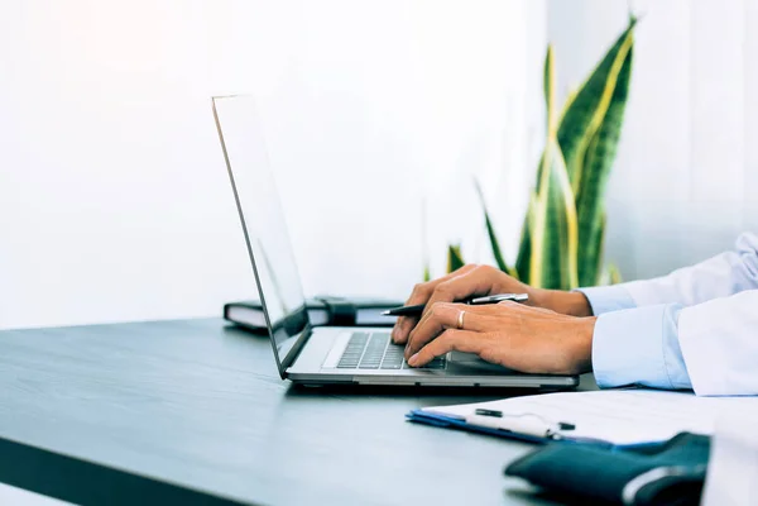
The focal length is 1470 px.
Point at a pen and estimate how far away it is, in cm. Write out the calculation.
Position in the image: (469, 301)
Endpoints: (382, 313), (527, 295)
Size in the image = √((527 − 382)² + (313 − 295)²) = 146 px
Actual size ≈ 12.8 cm
Depth = focal length × actual size ÷ size in the image = 1470 × 12.8 ÷ 146 = 128.9 cm
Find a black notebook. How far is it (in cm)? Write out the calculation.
Position in the image: (320, 311)
Endpoints: (224, 314), (402, 304)
Size in the image = √((402 − 224)² + (314 − 304)²) = 178 px
Actual size ≈ 18.4 cm
Depth = focal length × actual size ÷ size in the image = 1470 × 18.4 ÷ 178 = 152.0 cm
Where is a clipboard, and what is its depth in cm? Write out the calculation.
Position in the image: (590, 416)
Endpoints: (408, 419), (757, 414)
Size in the image = √((757 − 408)² + (419 − 414)²) = 349 px
Actual size ≈ 23.3 cm
Depth = focal length × actual size ÷ size in the image = 1470 × 23.3 ÷ 349 = 98.1 cm
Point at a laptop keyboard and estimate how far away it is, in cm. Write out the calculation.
Position in the image: (378, 353)
Endpoints: (345, 349), (446, 363)
Size in the image = √((446 − 345)² + (363 − 349)²) = 102 px
Actual size ≈ 8.6 cm
Depth = focal length × actual size ÷ size in the image = 1470 × 8.6 ÷ 102 = 123.9 cm
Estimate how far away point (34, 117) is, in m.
1.640
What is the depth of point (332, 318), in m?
1.509
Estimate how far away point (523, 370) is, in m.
1.122
